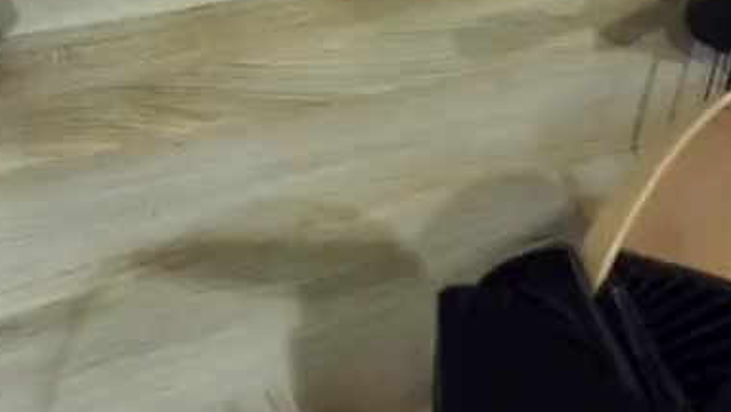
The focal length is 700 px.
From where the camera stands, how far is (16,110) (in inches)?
19.22

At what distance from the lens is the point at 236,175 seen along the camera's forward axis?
0.50 m

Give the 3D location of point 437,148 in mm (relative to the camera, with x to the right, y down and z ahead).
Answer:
(55, -44, 526)

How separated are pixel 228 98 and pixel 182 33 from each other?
5.8 cm

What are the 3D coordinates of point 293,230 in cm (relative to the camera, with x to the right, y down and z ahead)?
(-5.0, 1.8, 49.9)

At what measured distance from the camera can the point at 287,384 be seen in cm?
47.9

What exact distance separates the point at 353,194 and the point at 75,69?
209 millimetres

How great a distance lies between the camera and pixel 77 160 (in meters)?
0.49

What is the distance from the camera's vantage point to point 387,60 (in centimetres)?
53.4

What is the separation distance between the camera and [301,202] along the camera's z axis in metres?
0.50

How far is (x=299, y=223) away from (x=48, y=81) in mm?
195

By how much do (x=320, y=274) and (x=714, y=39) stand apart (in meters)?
0.36

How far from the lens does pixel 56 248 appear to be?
47.5 cm

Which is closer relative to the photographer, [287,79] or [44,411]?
[44,411]

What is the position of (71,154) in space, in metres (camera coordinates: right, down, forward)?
(-0.196, -0.035, 0.488)

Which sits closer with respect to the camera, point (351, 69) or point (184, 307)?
point (184, 307)

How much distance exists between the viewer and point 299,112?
51.6cm

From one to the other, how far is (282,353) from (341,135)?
16.2cm

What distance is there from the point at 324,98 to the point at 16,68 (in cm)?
20.8

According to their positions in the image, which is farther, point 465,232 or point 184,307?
point 465,232

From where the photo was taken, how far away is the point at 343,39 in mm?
532
